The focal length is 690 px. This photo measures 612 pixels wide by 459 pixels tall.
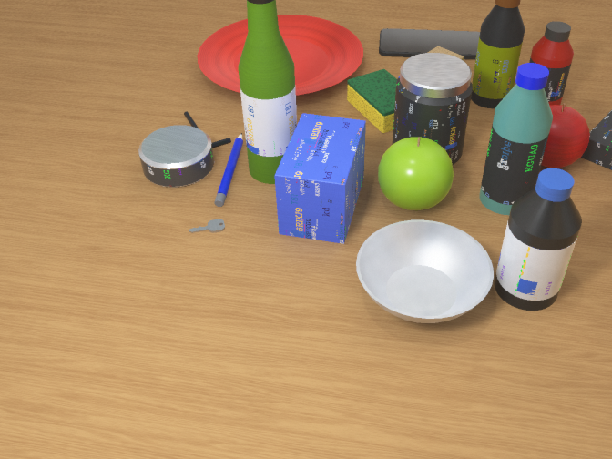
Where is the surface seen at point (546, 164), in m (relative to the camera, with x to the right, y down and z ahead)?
(0.282, -0.076, 0.794)

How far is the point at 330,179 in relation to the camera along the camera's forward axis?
679 millimetres

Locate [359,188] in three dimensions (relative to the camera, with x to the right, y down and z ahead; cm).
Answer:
(6.1, -4.7, 78.1)

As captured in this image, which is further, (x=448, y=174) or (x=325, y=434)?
(x=448, y=174)

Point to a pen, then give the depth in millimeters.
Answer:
(229, 171), 809 millimeters

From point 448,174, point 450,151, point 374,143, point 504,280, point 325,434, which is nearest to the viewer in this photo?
point 325,434

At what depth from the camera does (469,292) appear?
65.5cm

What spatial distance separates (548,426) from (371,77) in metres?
0.52

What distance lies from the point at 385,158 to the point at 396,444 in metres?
0.31

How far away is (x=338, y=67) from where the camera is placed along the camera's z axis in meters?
0.98

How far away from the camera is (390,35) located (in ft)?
3.44

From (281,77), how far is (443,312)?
0.29m

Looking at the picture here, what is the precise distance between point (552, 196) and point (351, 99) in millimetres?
397

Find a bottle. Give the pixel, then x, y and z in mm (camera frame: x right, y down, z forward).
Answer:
[555, 58], at (312, -214, 851)

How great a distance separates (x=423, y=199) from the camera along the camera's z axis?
725 mm

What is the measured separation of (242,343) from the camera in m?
0.64

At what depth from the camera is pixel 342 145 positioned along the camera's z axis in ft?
2.36

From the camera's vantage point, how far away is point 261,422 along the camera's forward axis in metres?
0.58

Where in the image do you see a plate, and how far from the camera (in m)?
(306, 42), 1.048 m

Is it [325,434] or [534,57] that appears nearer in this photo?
[325,434]
